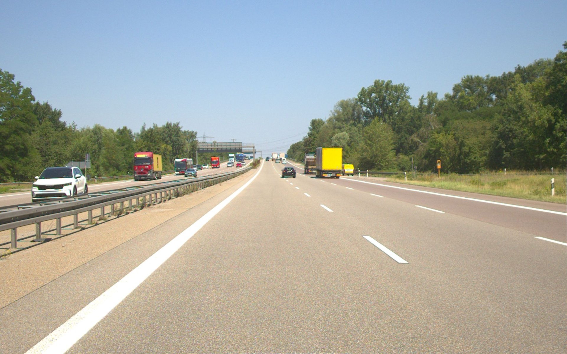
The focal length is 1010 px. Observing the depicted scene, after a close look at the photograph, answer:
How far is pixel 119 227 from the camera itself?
80.1ft

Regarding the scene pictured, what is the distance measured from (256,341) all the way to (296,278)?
4796mm

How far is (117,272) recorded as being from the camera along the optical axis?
14310 mm

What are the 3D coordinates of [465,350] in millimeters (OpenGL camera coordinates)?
(1515, -1453, -8344)

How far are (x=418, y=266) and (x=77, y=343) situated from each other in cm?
778

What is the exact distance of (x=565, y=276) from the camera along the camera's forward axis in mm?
14150

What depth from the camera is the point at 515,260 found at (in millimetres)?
16481

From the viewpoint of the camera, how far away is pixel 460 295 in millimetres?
11928

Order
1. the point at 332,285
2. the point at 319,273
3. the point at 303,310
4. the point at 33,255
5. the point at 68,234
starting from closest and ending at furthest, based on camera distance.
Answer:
the point at 303,310
the point at 332,285
the point at 319,273
the point at 33,255
the point at 68,234

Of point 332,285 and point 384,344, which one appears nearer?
point 384,344

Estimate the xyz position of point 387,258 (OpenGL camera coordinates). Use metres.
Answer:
(1.73, -1.38, -16.50)

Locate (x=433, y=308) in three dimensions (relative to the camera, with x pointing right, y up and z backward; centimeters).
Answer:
(163, -143, -1081)

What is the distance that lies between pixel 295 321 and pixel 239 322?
557mm

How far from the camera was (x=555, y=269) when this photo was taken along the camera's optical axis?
15.1m

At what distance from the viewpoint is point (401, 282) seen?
43.4 ft

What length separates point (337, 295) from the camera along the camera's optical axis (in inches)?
466

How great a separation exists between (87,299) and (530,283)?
577cm

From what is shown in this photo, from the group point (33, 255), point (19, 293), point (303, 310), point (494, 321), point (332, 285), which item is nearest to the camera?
point (494, 321)

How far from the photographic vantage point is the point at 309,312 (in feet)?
34.2

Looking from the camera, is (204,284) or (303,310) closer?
(303,310)

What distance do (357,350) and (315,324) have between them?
1.47 metres

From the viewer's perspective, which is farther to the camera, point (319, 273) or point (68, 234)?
point (68, 234)

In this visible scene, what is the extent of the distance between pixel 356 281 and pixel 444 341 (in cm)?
475
